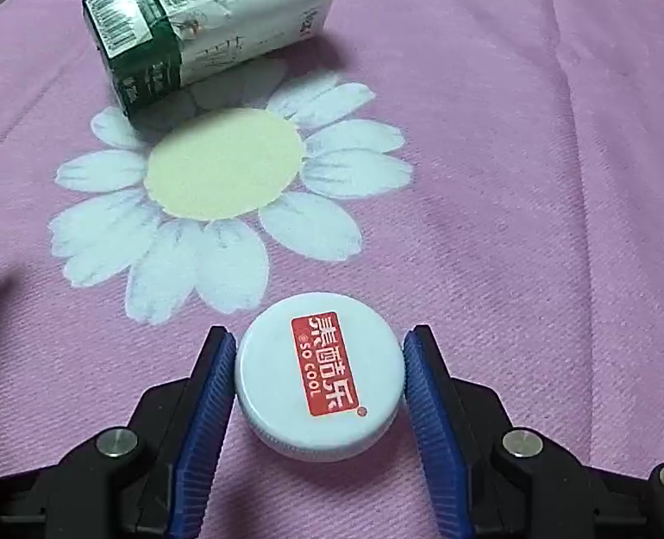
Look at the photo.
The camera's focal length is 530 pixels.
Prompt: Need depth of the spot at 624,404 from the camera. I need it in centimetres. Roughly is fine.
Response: Approximately 14 cm.

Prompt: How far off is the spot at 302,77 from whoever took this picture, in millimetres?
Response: 220 mm from the camera.

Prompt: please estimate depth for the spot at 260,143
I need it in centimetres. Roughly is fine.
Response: 20 cm from the camera.

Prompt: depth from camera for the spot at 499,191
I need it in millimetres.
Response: Estimated at 181 mm.

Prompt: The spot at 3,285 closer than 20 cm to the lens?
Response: yes

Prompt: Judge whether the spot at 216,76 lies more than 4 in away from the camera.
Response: yes

